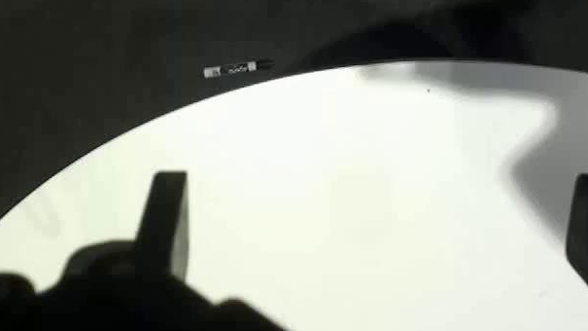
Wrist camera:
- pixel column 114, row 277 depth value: 0.113 meters
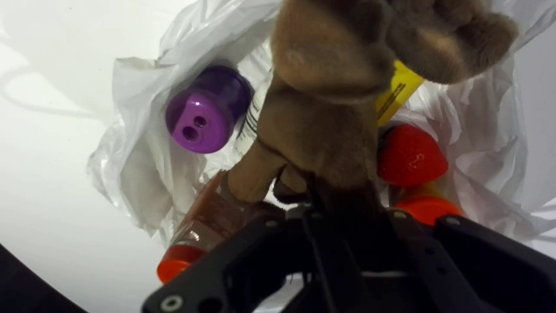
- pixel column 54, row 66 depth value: 0.275 meters
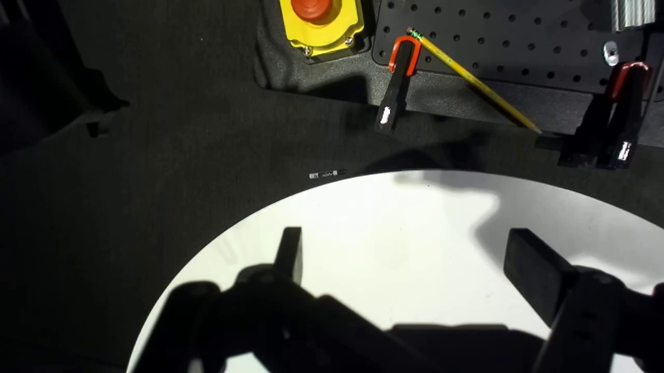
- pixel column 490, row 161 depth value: 1.027 meters
